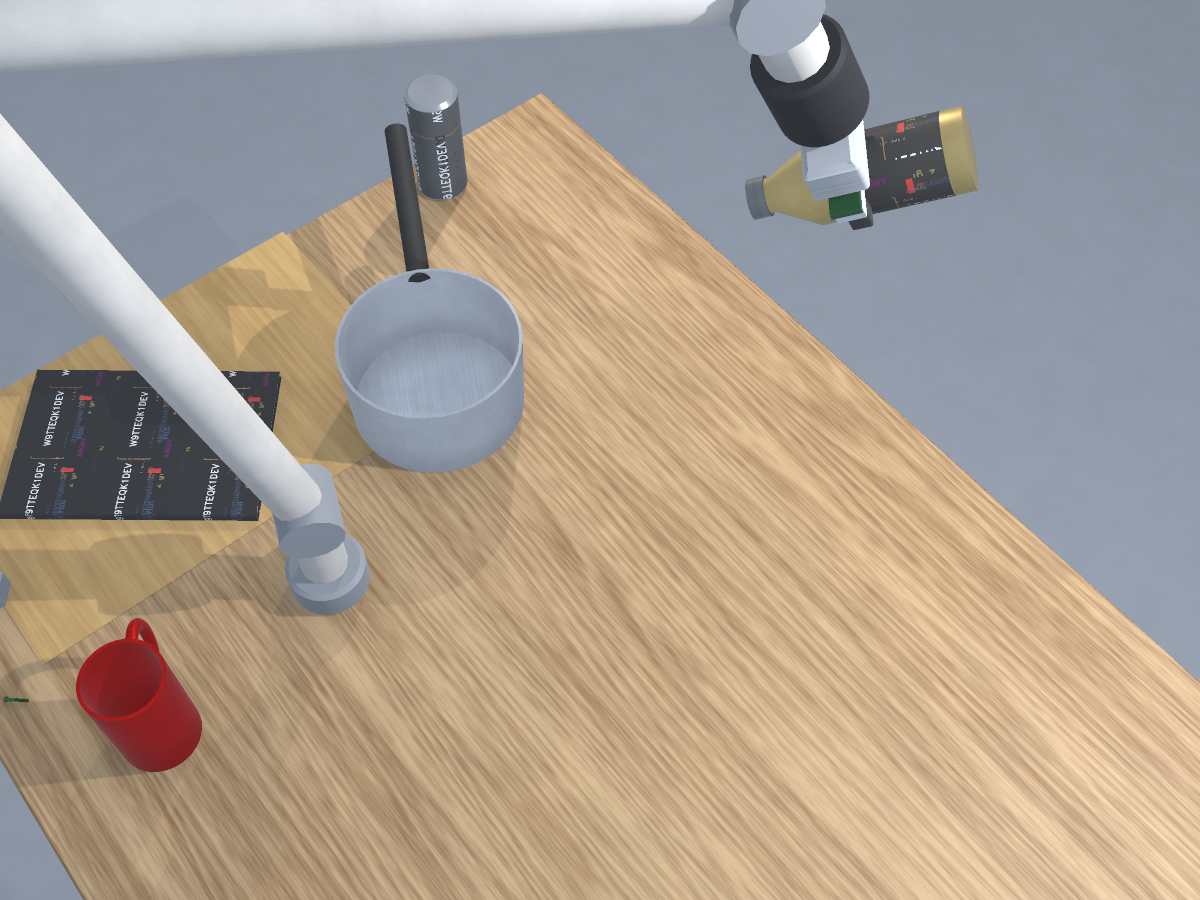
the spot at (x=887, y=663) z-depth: 46.1 inches
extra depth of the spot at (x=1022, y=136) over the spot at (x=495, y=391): 51.8 inches
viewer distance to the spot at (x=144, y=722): 40.8 inches
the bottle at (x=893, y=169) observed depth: 36.5 inches
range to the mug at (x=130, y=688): 43.9 inches
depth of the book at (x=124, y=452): 50.0 inches
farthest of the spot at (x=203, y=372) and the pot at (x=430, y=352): the pot at (x=430, y=352)
